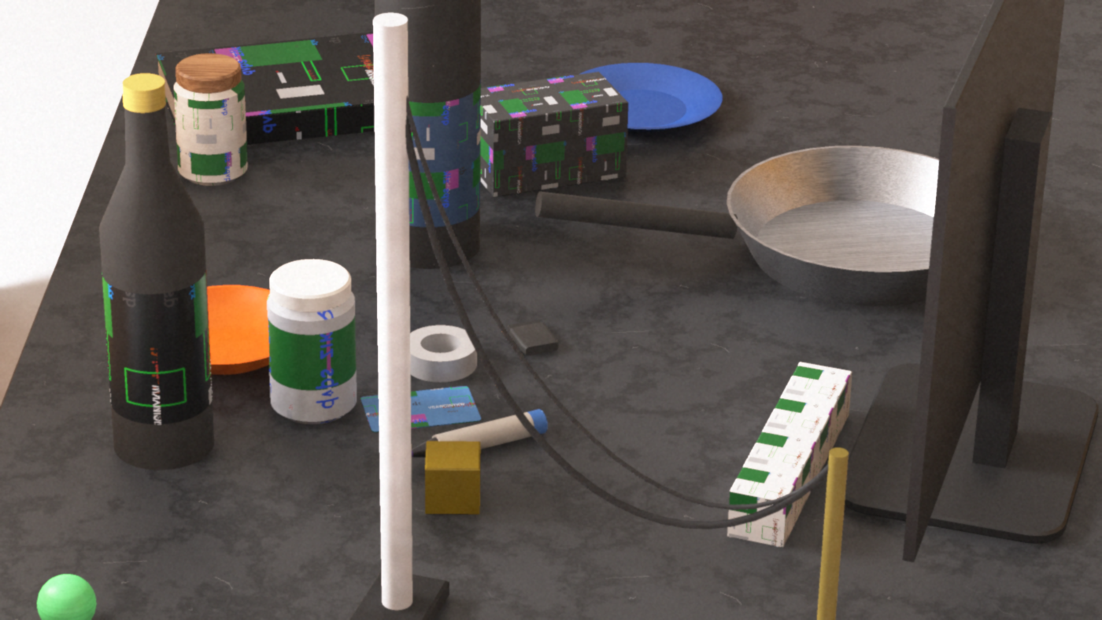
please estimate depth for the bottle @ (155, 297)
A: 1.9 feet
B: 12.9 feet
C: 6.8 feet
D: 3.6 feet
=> C: 6.8 feet
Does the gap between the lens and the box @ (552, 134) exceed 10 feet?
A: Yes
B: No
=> B: No
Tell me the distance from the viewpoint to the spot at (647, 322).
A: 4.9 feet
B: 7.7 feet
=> B: 7.7 feet
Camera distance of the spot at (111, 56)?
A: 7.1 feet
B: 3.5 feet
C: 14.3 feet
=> C: 14.3 feet
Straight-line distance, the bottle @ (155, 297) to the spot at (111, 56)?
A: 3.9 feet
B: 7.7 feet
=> B: 7.7 feet
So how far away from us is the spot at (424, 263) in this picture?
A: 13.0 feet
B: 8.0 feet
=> B: 8.0 feet
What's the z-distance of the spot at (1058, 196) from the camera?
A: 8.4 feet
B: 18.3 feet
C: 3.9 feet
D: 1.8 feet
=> A: 8.4 feet
